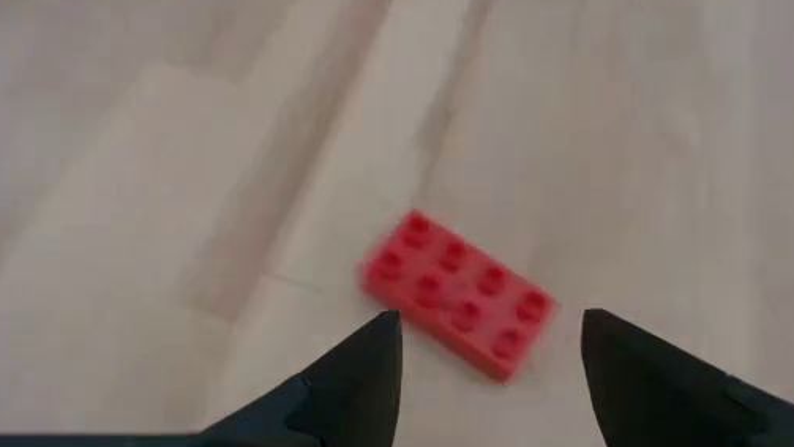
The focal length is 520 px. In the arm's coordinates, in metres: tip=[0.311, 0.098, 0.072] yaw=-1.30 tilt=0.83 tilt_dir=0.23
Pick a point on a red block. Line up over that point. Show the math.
Red block: at (461, 296)
Spot straight below the gripper: (461, 398)
Error right in the image ≈ -0.002 m
Error up in the image ≈ 0.032 m
Image right, in the arm's axes = (cos(yaw), sin(yaw)) = (cos(-1.30), sin(-1.30)) = (0.267, -0.964)
Image up, in the arm's axes = (-sin(yaw), cos(yaw)) = (0.964, 0.267)
Move = error right × image right + error up × image up = -0.002 × (0.267, -0.964) + 0.032 × (0.964, 0.267) = (0.030, 0.010) m
New position = tip + move = (0.311, 0.098) + (0.030, 0.010) = (0.341, 0.108) m
Length of the move = √(0.030² + 0.010²) = 0.032 m
Lined up before the move (within 0.02 m)? 0.032 ≥ 0.02, so no
